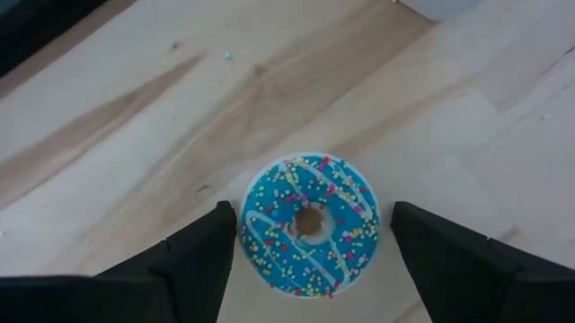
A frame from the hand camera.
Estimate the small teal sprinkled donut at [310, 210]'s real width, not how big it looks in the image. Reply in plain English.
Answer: 1.7 inches
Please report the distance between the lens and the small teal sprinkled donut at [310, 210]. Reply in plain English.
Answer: 3.8 inches.
